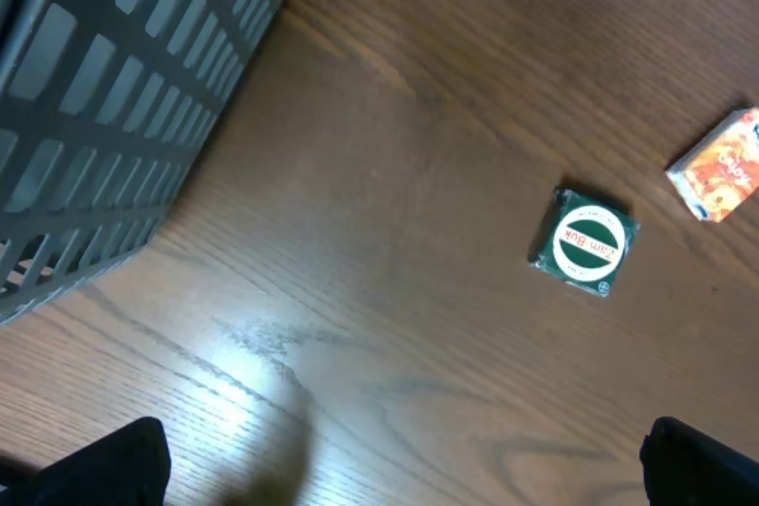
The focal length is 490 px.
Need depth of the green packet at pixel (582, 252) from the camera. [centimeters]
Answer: 36.3 centimeters
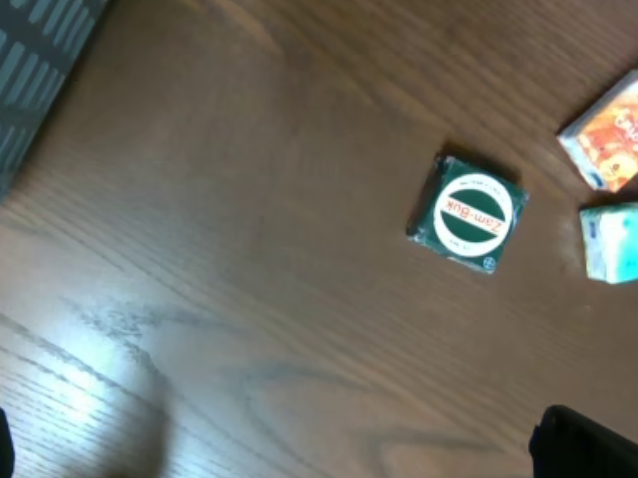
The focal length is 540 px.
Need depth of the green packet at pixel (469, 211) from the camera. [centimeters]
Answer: 36.2 centimeters
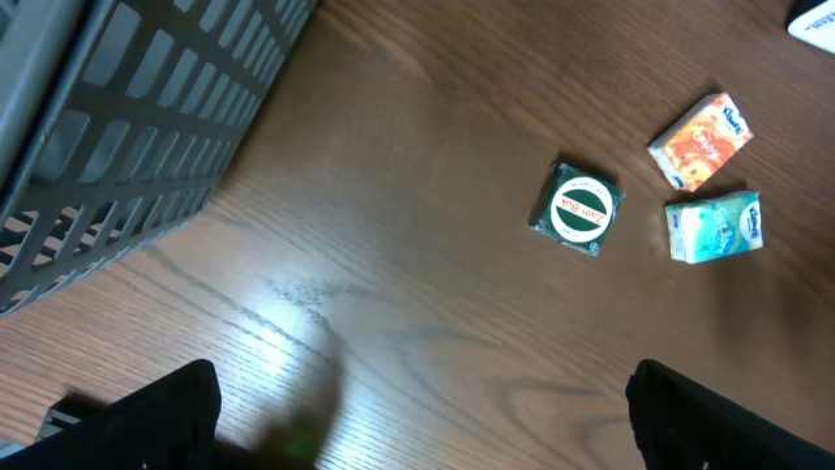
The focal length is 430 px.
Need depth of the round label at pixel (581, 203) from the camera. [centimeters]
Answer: 36.2 centimeters
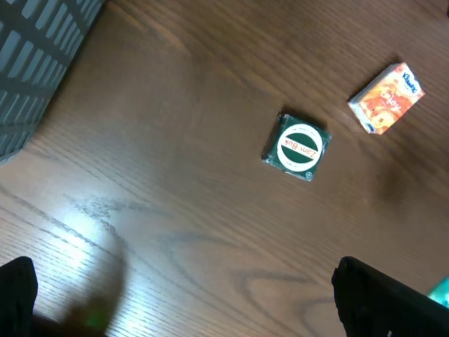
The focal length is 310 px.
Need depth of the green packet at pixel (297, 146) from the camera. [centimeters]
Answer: 36.2 centimeters
